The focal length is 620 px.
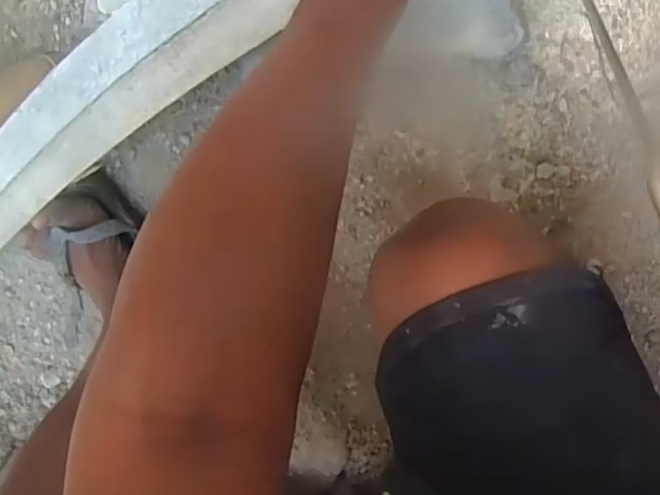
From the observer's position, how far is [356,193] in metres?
0.583

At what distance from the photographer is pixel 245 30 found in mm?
386

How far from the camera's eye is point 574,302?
0.309 m

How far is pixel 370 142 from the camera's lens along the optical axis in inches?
21.55

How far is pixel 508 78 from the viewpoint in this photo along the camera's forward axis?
0.486 meters

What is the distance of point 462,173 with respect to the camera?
0.537 meters

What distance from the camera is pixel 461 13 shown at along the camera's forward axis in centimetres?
40.6
